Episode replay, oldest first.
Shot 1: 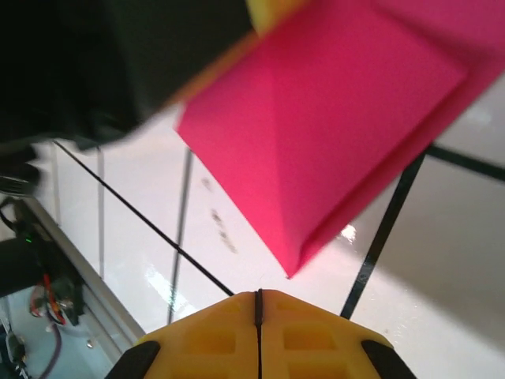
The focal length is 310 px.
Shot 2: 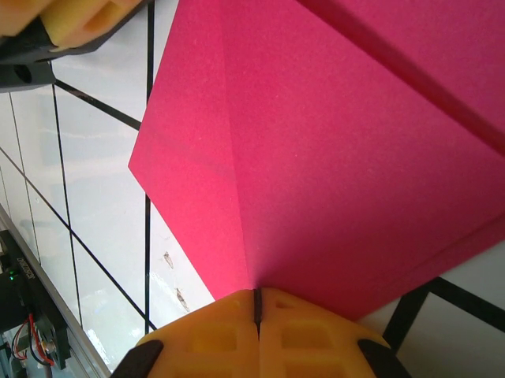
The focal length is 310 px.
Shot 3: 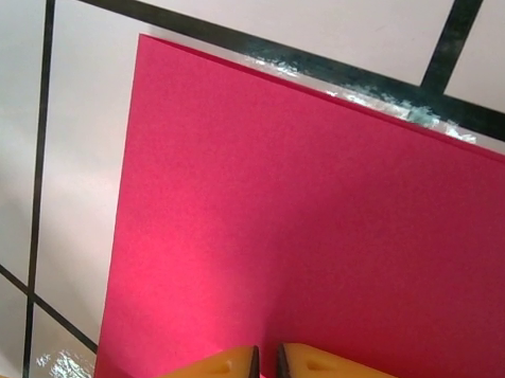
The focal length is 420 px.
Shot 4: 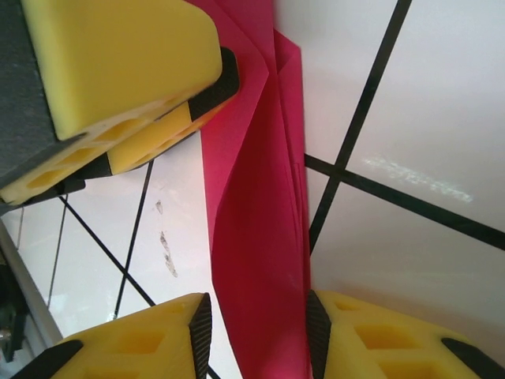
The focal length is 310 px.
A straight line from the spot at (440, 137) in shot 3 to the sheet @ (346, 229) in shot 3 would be 0.023 meters long.
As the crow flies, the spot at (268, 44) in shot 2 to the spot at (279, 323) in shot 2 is 0.064 meters.
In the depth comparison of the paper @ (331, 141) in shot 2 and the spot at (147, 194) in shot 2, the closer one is the paper @ (331, 141) in shot 2.
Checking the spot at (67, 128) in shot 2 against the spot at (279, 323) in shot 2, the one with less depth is the spot at (279, 323) in shot 2.
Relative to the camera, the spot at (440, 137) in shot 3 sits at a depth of 0.067 meters.
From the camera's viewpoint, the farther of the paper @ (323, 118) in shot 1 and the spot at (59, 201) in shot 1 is the spot at (59, 201) in shot 1.
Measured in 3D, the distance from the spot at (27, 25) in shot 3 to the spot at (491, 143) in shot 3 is 0.121 meters.
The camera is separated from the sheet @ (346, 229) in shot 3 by 0.077 meters.
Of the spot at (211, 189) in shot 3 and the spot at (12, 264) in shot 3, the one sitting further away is the spot at (12, 264) in shot 3.
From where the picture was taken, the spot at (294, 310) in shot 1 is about 0.076 meters away.
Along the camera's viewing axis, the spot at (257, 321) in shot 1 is 0.070 meters out.
